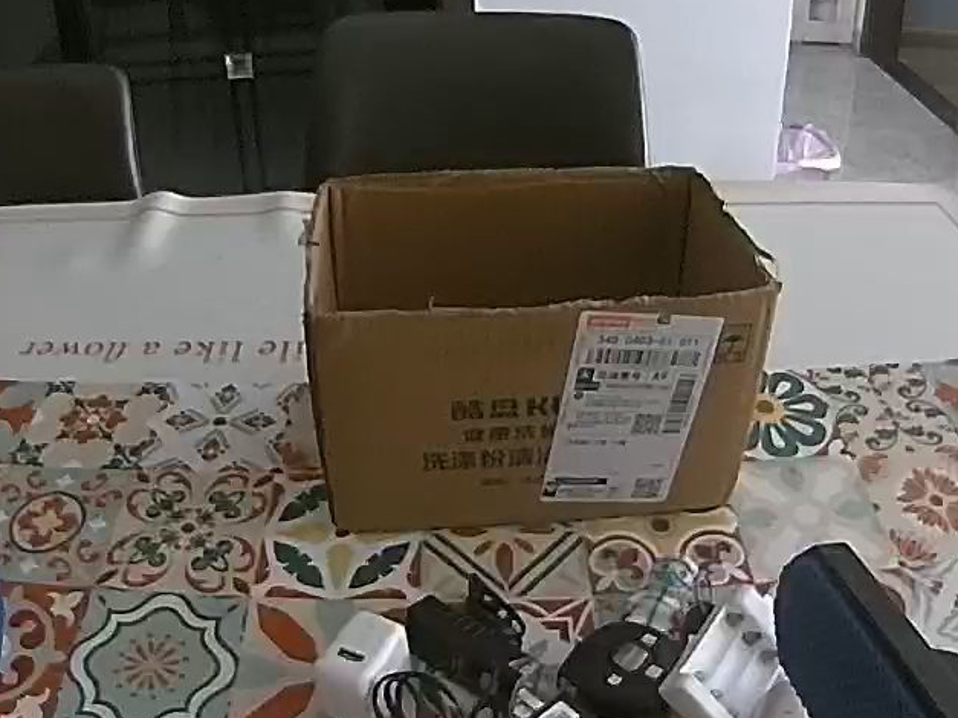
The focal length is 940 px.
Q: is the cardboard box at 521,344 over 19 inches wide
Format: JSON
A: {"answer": false}
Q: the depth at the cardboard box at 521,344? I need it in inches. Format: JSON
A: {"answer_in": 17.8}
